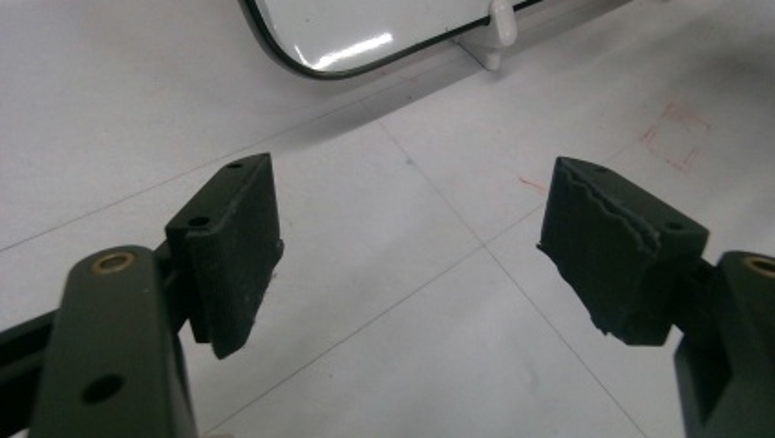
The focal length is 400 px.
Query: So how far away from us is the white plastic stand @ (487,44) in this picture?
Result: 20.1 cm
